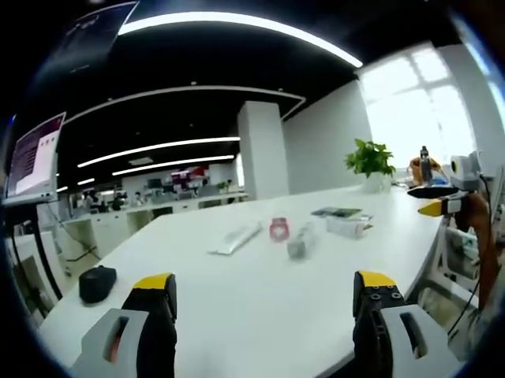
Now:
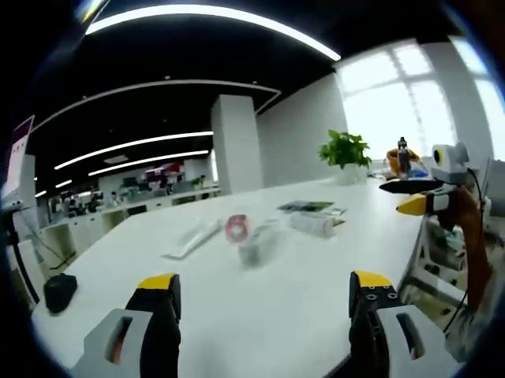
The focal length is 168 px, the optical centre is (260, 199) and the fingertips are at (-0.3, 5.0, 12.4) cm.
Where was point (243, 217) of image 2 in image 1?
[283, 220]
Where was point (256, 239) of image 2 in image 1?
[301, 238]
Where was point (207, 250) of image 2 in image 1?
[252, 248]
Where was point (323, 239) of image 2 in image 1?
[354, 241]
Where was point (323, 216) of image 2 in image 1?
[354, 221]
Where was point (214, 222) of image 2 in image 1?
[256, 223]
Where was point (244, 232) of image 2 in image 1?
[286, 233]
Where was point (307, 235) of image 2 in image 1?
[340, 238]
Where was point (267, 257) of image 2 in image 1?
[308, 256]
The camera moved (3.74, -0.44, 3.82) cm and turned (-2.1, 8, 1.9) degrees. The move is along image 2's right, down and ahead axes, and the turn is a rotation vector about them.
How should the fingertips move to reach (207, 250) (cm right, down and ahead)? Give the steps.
Match in image 1: (252, 248)
Lens distortion: too large to triangulate
Depth by eye ≈ 27.4 cm
Right of the camera ≈ -9.3 cm
Down from the camera ≈ 9.1 cm
From the fingertips = (right, down, depth) − fingertips = (-9.3, 9.1, 27.4) − (-0.3, 5.0, 12.4) = (-9.0, 4.1, 15.0) cm
Between the fingers? no
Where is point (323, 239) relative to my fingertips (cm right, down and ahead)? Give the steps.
Match in image 1: (354, 241)
Lens distortion: too large to triangulate
Depth by eye ≈ 25.9 cm
Right of the camera ≈ 10.3 cm
Down from the camera ≈ 6.6 cm
From the fingertips = (right, down, depth) − fingertips = (10.3, 6.6, 25.9) − (-0.3, 5.0, 12.4) = (10.6, 1.6, 13.5) cm
Between the fingers? no
